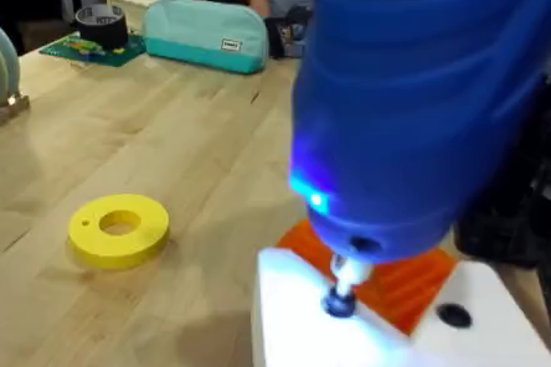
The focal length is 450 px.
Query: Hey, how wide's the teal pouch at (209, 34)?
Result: 10 cm.
